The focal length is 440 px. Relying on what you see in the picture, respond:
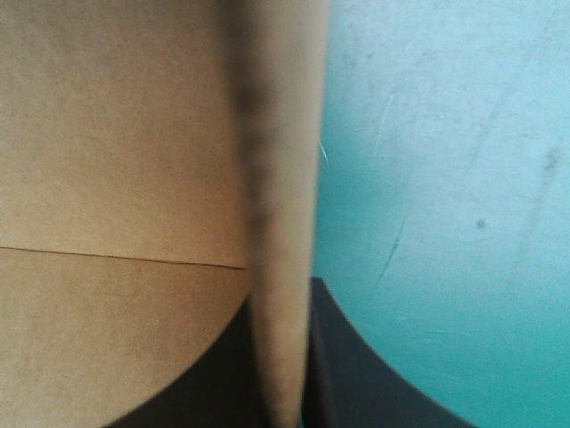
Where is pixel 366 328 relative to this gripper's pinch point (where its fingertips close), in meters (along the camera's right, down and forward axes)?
(0.038, 0.032, 0.086)

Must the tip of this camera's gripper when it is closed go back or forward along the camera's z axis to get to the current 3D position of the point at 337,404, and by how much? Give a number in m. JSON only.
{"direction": "back", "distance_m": 0.057}

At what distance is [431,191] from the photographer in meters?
0.191

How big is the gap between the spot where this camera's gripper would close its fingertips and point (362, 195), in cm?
8.5

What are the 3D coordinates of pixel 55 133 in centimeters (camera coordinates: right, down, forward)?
(-10.3, -2.7, 20.1)

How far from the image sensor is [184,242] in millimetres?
209

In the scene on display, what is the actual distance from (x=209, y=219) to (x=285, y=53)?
0.081 metres

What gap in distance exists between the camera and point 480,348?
20.6 cm

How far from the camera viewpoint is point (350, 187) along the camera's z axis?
19.3 cm

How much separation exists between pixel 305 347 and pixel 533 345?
0.162 meters

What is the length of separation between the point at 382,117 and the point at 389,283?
0.247ft

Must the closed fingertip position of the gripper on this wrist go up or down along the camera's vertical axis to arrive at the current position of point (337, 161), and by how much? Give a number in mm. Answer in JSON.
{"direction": "up", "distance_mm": 46}

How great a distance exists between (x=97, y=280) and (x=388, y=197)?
145 mm

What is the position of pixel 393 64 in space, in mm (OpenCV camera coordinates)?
(44, -52, 180)

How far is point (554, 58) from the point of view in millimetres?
174

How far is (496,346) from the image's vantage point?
0.672ft

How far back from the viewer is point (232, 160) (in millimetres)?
193

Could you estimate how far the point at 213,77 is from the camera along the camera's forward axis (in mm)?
183

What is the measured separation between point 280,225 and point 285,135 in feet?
0.132

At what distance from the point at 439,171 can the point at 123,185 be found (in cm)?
14.2

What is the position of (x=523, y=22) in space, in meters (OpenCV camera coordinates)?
(0.093, -0.066, 0.172)

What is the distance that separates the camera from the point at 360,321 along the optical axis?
208mm
